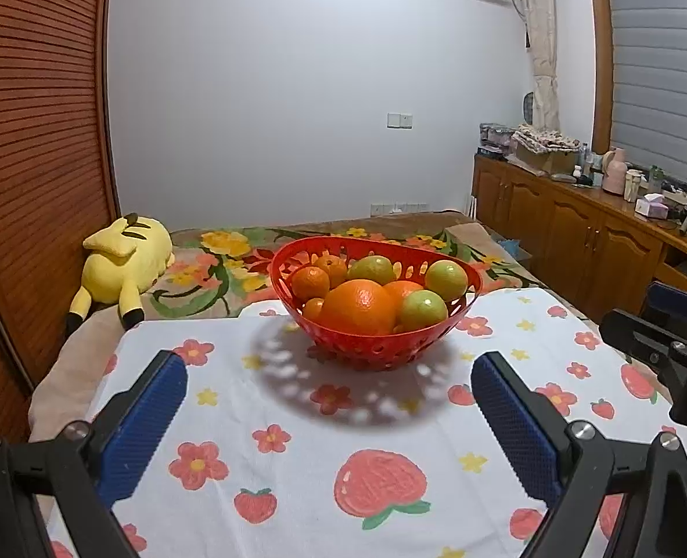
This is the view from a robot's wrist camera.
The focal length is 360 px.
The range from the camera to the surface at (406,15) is 69.6 inches.
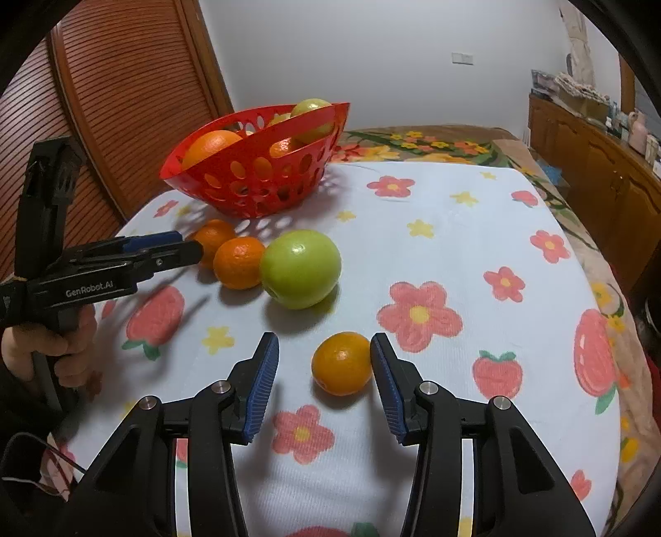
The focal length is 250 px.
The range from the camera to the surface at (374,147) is 41.4 inches.
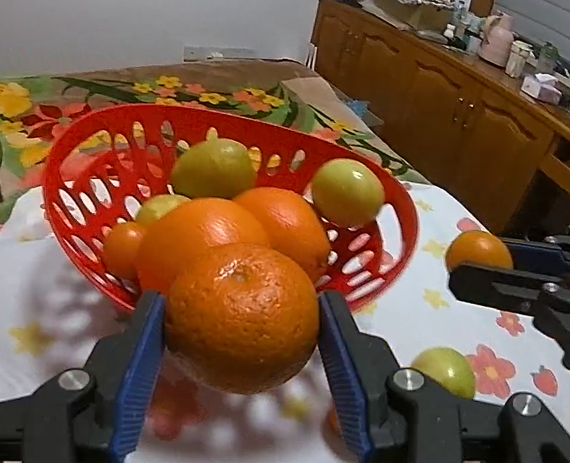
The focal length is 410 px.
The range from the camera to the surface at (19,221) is 21.4 inches.
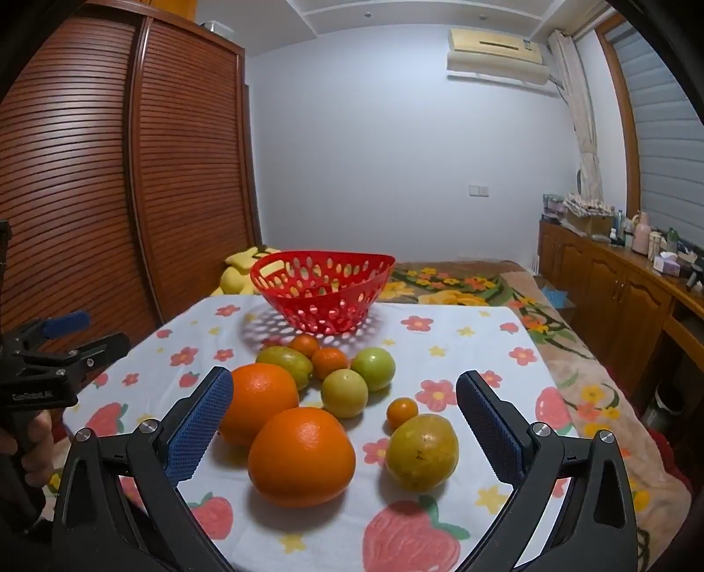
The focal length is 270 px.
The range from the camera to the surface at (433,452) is 6.5 inches.
